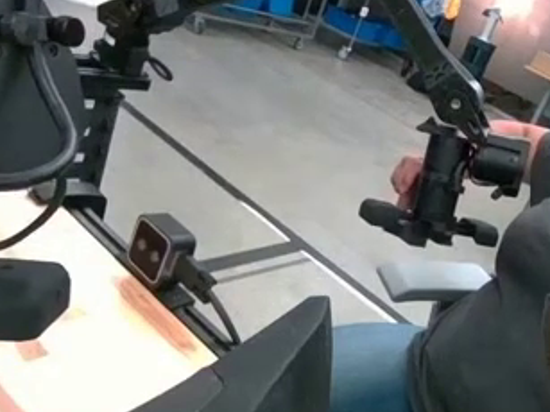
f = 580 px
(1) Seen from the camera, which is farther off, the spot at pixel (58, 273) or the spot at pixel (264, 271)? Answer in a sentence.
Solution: The spot at pixel (264, 271) lies farther out.
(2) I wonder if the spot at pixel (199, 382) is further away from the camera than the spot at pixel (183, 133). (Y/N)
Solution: N
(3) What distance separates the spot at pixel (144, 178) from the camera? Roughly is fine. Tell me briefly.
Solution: 8 feet.
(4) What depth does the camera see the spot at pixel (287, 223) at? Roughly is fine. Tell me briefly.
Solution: 8 feet.
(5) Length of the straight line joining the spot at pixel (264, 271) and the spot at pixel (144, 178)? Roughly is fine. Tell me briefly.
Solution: 2 feet or so.
